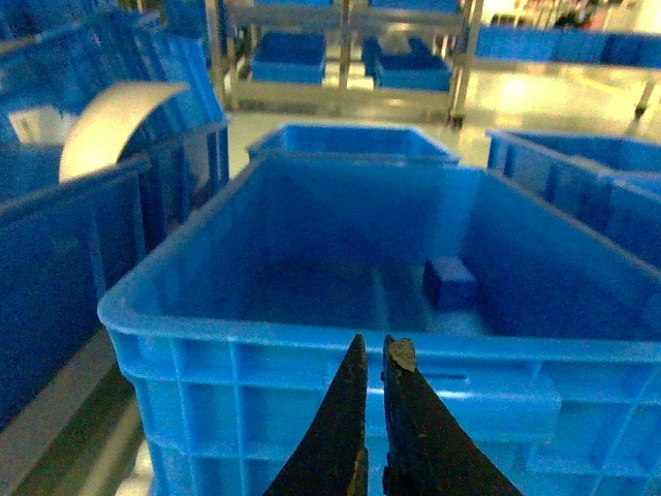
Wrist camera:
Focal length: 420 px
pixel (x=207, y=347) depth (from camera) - 181 mm
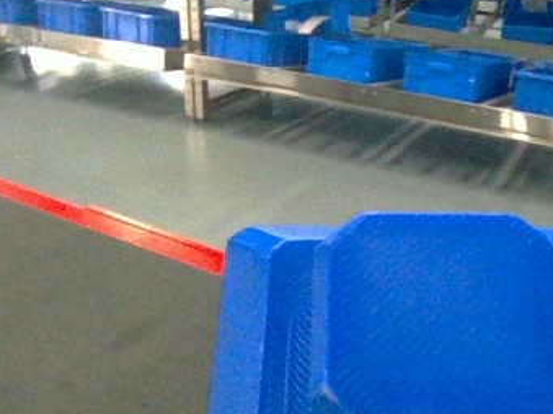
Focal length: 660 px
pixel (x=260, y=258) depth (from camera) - 75 mm
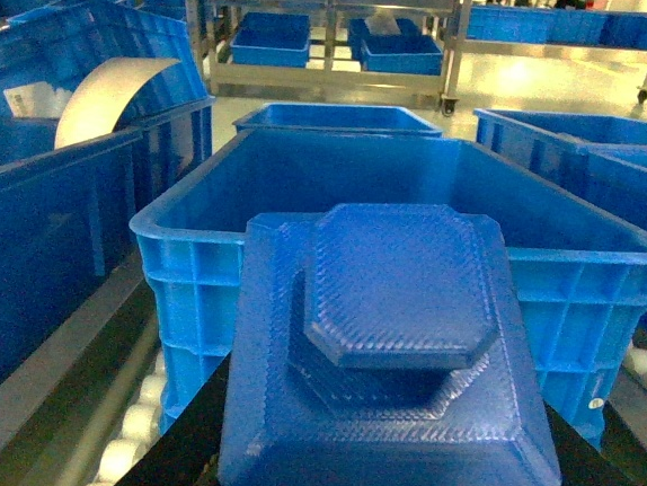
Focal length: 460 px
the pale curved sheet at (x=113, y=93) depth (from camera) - 558 mm
